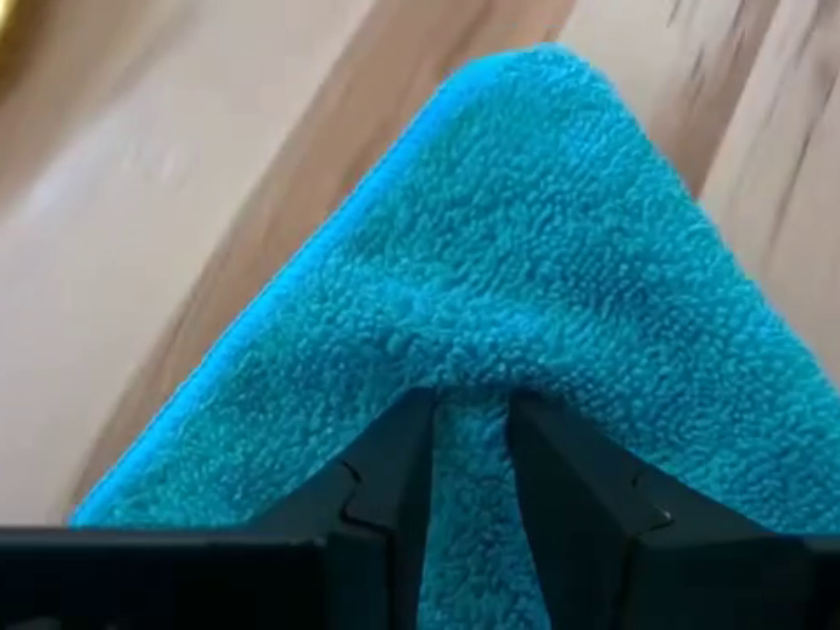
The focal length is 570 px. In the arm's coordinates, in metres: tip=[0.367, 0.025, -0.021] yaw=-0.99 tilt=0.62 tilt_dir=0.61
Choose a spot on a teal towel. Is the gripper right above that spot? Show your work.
Teal towel: pixel (531, 333)
Where the gripper would land: (482, 418)
Offset right in the picture ≈ 0.009 m
Offset up in the picture ≈ 0.014 m
Picture right, in the arm's axes = (cos(yaw), sin(yaw)) = (cos(-0.99), sin(-0.99)) = (0.549, -0.836)
Picture up, in the arm's axes = (-sin(yaw), cos(yaw)) = (0.836, 0.549)
Move = offset right * picture right + offset up * picture up = 0.009 * (0.549, -0.836) + 0.014 * (0.836, 0.549) = (0.017, 0.000) m
Target = tip + move = (0.367, 0.025) + (0.017, 0.000) = (0.384, 0.025) m
Length of the move = sqrt(0.017^2 + 0.000^2) = 0.017 m
Lined up (within 0.02 m)? 0.017 < 0.02, so yes
